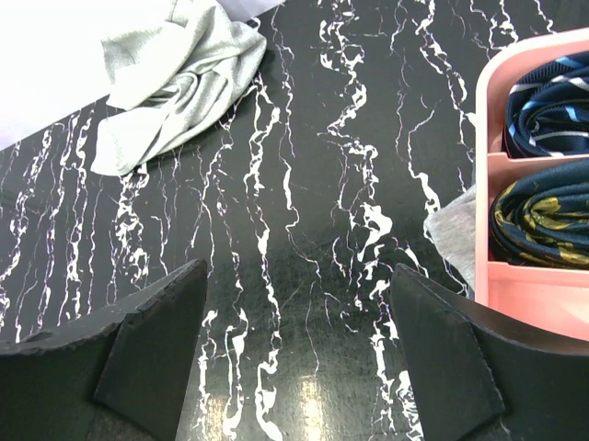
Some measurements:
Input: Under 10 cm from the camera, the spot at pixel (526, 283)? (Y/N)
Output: N
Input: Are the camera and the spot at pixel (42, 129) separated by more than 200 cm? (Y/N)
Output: N
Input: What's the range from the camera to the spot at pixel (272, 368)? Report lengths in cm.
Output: 34.9 cm
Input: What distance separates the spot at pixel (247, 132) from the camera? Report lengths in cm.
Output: 45.5 cm
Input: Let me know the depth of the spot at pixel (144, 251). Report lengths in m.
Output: 0.469 m
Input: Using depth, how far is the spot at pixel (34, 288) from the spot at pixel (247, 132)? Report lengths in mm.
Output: 413 mm
